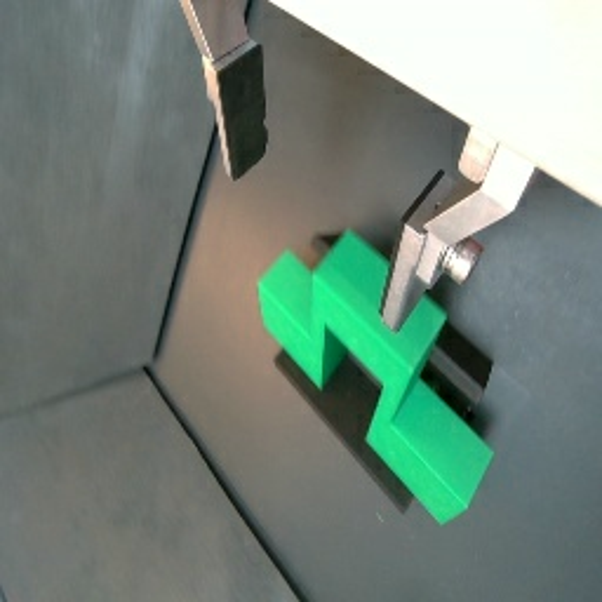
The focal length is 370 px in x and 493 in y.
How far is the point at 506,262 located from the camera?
0.22 metres

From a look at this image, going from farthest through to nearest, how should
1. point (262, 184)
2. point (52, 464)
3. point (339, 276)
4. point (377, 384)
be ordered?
point (52, 464)
point (262, 184)
point (377, 384)
point (339, 276)

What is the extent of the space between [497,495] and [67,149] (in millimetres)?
395

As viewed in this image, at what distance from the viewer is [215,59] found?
5.21 inches

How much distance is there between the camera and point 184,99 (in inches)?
12.48

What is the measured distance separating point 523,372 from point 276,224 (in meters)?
0.20

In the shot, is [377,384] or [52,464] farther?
[52,464]

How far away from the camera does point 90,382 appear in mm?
415

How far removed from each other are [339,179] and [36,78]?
0.26 metres

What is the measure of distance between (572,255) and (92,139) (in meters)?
0.36

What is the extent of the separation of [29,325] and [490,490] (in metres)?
0.43

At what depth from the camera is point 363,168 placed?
0.26 meters

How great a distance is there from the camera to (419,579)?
0.27m

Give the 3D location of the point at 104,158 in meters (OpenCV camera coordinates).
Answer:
(-0.171, -0.096, 0.328)

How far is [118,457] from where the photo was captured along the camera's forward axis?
1.282 feet

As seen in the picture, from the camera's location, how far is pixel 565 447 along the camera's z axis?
214mm

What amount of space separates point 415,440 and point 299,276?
0.11 meters

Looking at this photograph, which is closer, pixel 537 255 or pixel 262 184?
pixel 537 255

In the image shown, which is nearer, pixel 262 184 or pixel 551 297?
pixel 551 297

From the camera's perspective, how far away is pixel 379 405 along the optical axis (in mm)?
207

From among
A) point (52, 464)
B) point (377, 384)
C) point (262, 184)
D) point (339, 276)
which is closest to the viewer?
point (339, 276)

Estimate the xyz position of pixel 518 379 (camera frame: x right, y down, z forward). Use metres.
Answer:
(0.138, 0.036, 0.224)

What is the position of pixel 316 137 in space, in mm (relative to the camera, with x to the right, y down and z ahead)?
(17, -94, 282)
